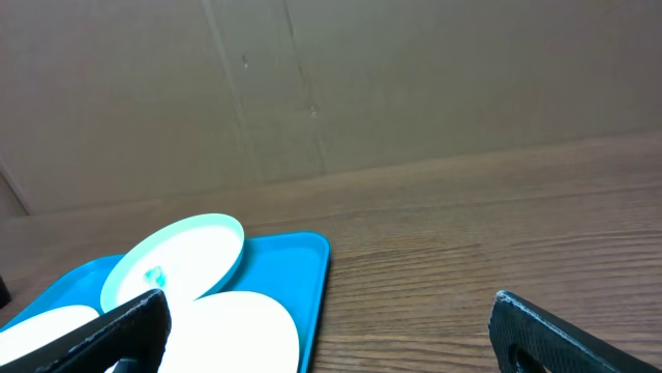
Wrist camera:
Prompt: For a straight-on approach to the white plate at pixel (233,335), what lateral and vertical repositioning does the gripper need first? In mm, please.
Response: 96 left and 205 down

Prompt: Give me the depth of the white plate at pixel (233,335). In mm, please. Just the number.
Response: 336

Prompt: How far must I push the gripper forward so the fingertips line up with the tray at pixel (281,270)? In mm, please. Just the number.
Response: 261

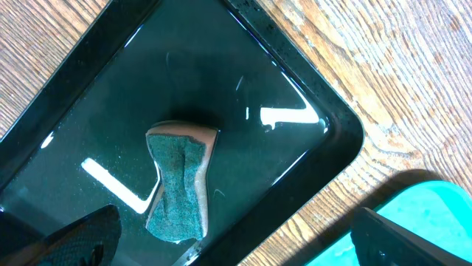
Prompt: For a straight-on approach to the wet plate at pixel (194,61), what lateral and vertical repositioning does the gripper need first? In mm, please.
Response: 32 left and 41 up

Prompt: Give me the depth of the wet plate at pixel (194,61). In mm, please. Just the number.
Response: 185

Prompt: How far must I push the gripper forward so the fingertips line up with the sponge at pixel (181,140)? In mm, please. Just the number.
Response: 80

